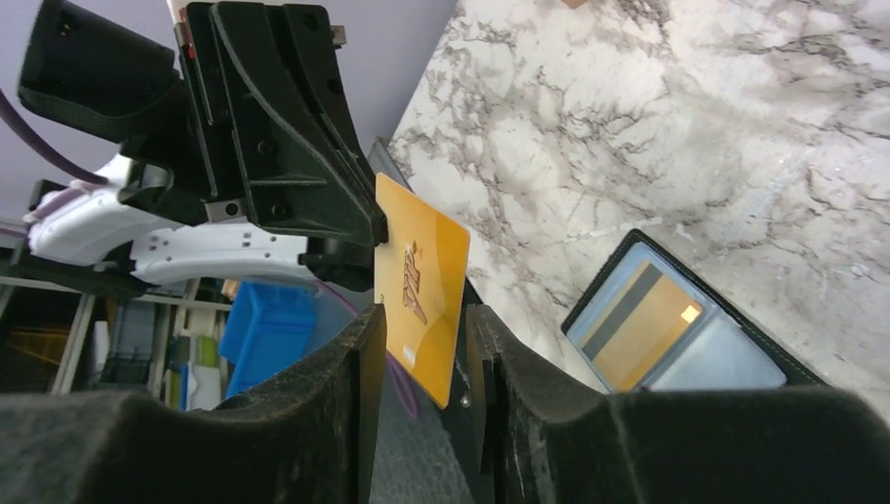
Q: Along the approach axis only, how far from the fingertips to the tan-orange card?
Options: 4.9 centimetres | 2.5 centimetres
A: 2.5 centimetres
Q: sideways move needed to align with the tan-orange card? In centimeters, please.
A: 0.3 centimetres to the left
